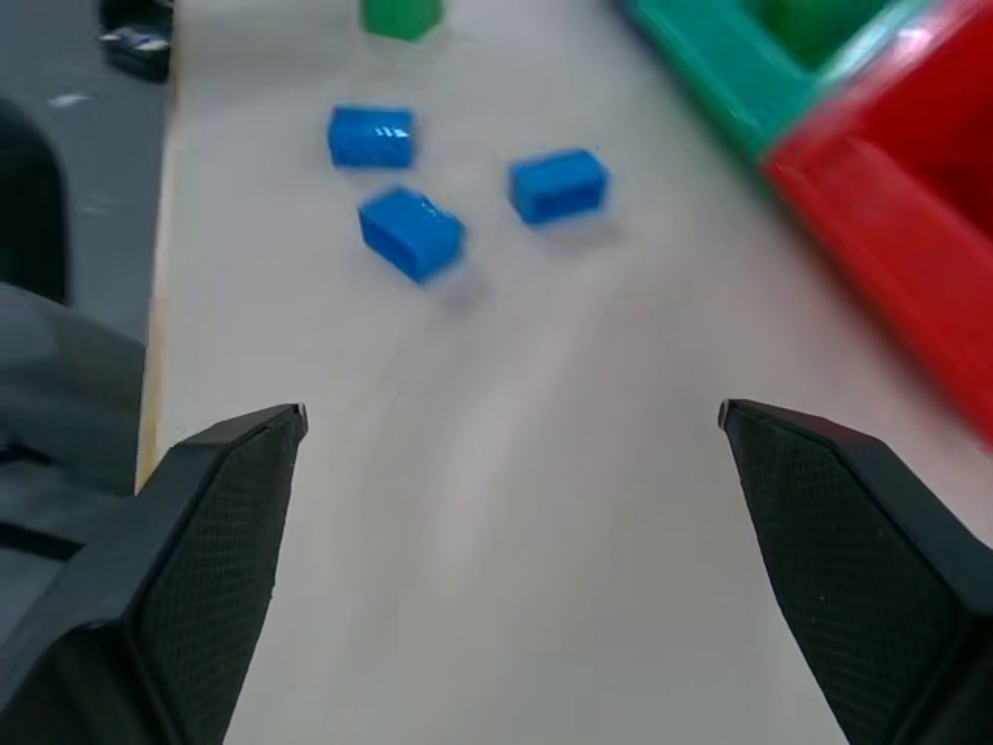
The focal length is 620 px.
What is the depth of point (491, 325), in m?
0.196
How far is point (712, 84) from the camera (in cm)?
23.3
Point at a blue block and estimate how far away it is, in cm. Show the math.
Location: (405, 228)
Opposite edges: (370, 199), (451, 262)
Size in the image = sqrt((451 - 370)**2 + (262 - 199)**2) = 103 px
Real size ~ 3.6 cm
Depth = focal length * real size / size in the image = 620 * 3.6 / 103 = 21.7 cm
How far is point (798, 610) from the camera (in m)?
0.080
